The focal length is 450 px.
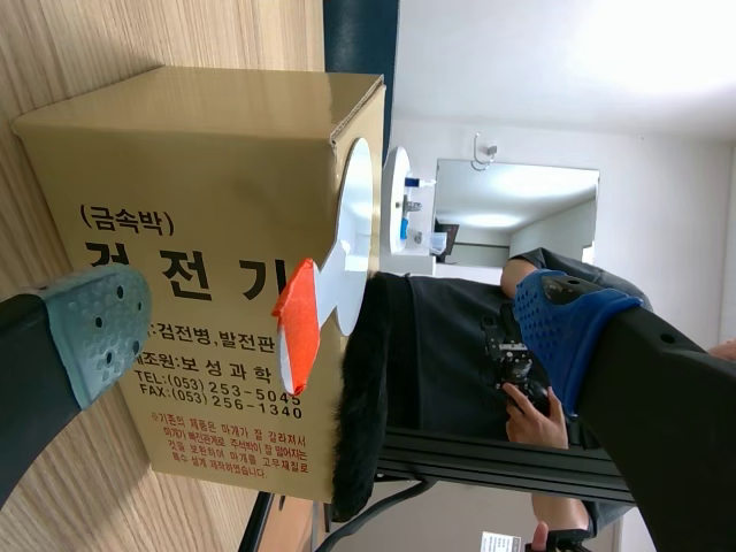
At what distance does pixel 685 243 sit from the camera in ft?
8.138

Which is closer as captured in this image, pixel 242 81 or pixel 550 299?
pixel 550 299

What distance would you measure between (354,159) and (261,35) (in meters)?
0.237

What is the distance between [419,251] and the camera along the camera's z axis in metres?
2.722

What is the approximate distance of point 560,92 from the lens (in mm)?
2159

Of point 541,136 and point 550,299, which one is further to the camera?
point 541,136

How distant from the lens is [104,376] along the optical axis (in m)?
0.094

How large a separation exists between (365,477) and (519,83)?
2290 millimetres

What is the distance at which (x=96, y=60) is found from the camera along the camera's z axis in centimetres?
16.8

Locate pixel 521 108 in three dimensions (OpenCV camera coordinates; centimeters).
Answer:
(78.4, -88.0, 239.3)

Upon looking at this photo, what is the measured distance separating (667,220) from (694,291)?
1.380ft

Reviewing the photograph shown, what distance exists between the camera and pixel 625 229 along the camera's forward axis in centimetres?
253.2

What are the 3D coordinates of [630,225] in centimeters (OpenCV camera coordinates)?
(144.9, -26.8, 252.8)

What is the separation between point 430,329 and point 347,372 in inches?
39.11

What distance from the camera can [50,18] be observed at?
0.481 feet

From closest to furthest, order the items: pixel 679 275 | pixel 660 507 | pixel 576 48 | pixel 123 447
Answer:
1. pixel 660 507
2. pixel 123 447
3. pixel 576 48
4. pixel 679 275

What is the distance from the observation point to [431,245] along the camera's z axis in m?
2.716

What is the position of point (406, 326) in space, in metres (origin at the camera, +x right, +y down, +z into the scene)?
(0.081, 0.135, 1.157)

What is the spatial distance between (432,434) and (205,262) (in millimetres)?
789

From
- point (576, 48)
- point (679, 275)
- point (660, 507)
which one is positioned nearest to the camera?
point (660, 507)

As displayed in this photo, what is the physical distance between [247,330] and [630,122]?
108.80 inches

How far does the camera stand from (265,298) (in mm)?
144

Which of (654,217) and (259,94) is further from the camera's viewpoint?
(654,217)
